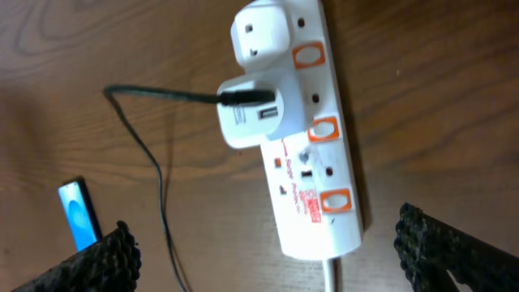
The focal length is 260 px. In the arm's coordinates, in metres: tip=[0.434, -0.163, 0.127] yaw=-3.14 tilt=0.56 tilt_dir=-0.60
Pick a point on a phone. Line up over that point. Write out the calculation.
Phone: at (73, 191)
Spot straight below the gripper: (327, 175)
Error right in the image ≈ -0.393 m
Error up in the image ≈ -0.077 m
Image right, in the arm's axes = (cos(yaw), sin(yaw)) = (cos(-3.14), sin(-3.14)) = (-1.000, -0.002)
Image up, in the arm's axes = (-sin(yaw), cos(yaw)) = (0.002, -1.000)
Move = error right · image right + error up · image up = -0.393 · (-1.000, -0.002) + (-0.077) · (0.002, -1.000) = (0.393, 0.078) m
New position = tip + move = (0.434, -0.163) + (0.393, 0.078) = (0.827, -0.085) m
Distance to move = √(0.393² + 0.078²) = 0.401 m
Lined up to begin with (within 0.02 m)? 0.401 ≥ 0.02, so no
